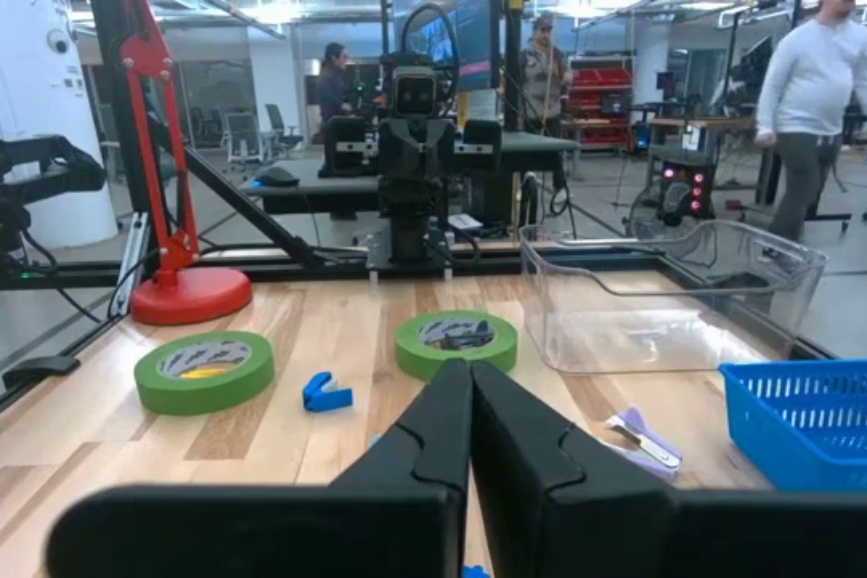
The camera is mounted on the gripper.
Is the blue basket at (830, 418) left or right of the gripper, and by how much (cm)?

Right: 29.9cm.

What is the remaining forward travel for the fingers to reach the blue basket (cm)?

23.6cm.

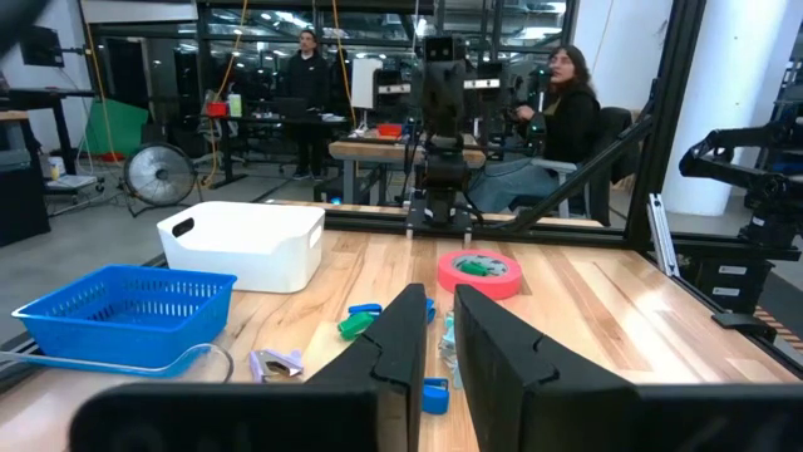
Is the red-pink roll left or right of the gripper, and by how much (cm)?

Right: 11.4cm.

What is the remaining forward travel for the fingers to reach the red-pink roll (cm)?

37.8cm.

